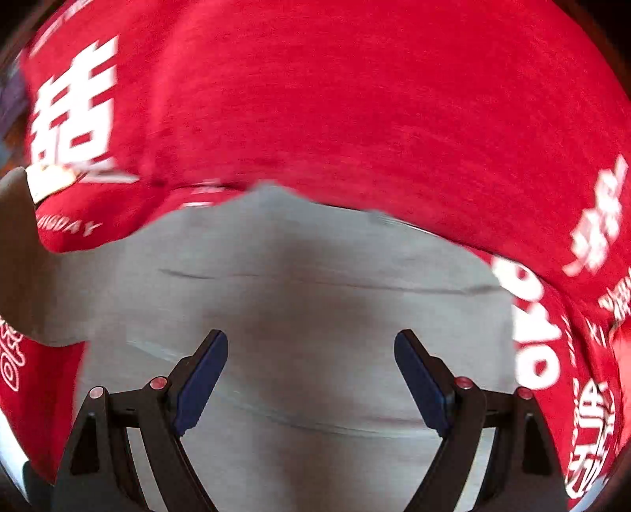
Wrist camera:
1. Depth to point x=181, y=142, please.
22.1 cm.
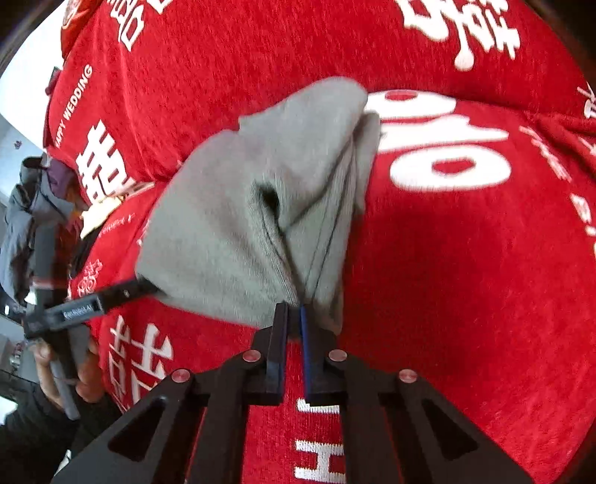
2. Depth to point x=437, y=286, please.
11.4 cm.
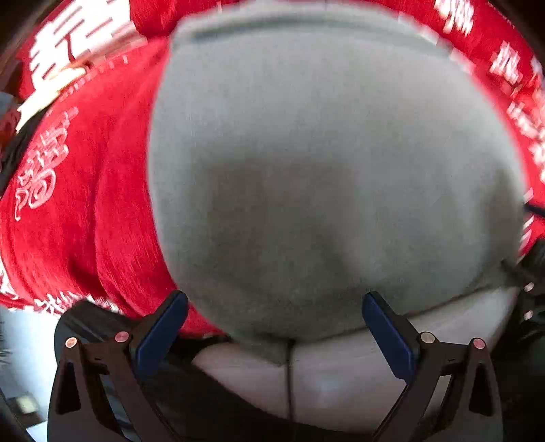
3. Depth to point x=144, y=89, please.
15.7 cm.
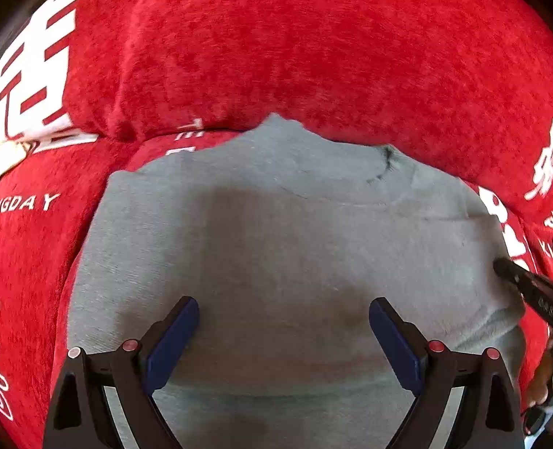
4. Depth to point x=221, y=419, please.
8.6 cm.
